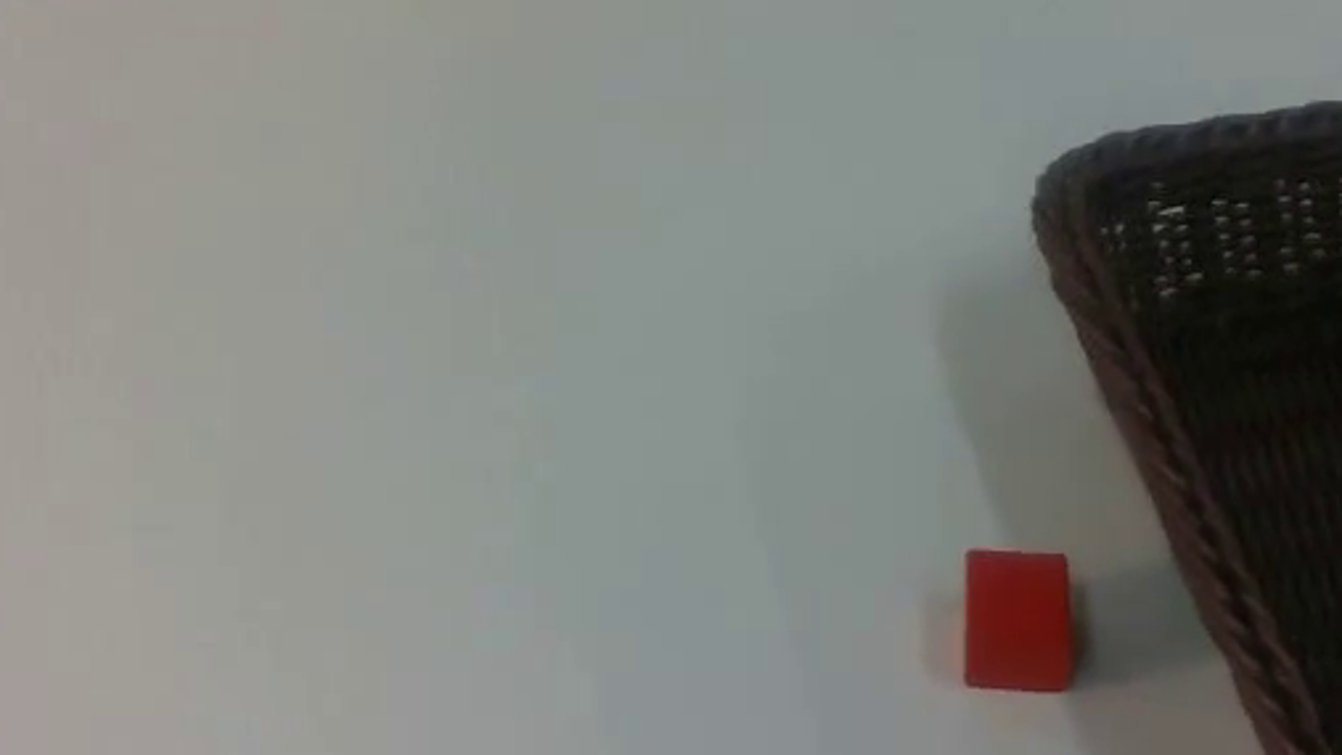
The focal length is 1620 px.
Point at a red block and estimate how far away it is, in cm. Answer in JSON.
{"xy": [1017, 626], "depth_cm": 44.5}
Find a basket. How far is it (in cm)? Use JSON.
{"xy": [1314, 295], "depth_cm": 54.2}
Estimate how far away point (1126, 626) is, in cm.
47.5
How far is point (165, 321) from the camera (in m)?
0.562
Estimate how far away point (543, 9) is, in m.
0.682
